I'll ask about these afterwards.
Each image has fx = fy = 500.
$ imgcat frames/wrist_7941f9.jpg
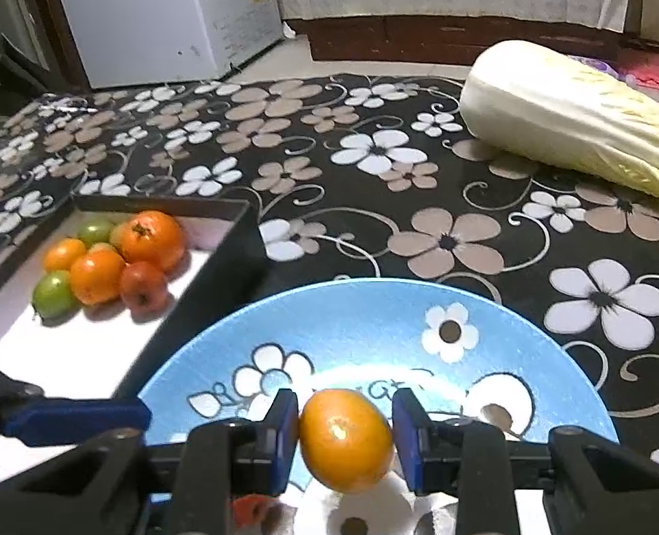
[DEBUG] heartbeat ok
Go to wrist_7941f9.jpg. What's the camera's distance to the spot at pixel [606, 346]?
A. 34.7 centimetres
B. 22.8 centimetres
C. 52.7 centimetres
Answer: B
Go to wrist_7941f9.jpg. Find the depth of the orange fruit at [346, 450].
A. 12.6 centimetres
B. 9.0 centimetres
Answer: A
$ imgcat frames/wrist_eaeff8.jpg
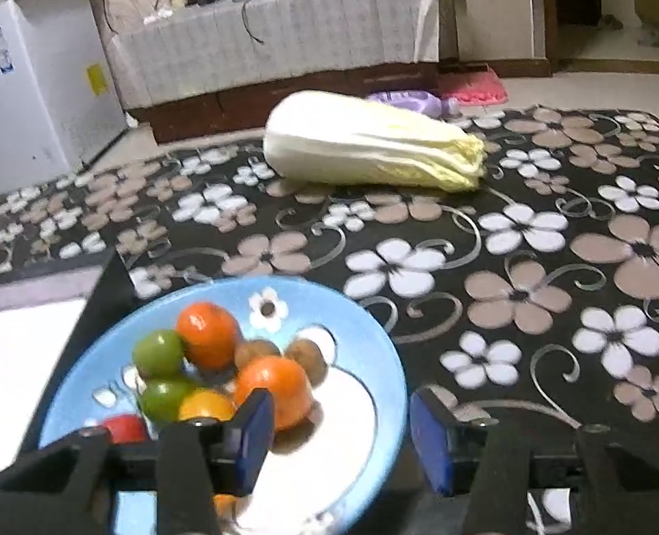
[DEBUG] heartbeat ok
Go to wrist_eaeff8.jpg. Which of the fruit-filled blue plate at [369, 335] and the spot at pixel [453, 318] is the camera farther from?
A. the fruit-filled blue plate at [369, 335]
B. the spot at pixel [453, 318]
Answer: B
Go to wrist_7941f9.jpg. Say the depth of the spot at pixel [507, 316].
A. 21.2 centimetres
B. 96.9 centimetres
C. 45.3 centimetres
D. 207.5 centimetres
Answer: A
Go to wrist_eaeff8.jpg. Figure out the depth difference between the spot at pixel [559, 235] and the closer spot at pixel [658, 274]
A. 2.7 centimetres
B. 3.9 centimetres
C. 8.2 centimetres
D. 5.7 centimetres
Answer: D
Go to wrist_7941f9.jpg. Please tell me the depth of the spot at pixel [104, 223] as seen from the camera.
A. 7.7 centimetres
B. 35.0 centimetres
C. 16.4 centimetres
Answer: B
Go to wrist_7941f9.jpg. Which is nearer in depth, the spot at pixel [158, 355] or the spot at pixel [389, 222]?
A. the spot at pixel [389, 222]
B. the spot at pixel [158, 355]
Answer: B
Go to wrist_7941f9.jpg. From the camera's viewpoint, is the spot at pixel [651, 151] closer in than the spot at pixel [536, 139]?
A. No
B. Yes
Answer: B
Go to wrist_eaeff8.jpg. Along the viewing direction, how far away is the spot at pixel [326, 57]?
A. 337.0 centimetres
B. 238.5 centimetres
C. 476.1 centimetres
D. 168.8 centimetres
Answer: D
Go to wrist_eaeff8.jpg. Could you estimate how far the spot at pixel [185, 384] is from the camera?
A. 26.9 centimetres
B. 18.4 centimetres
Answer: A
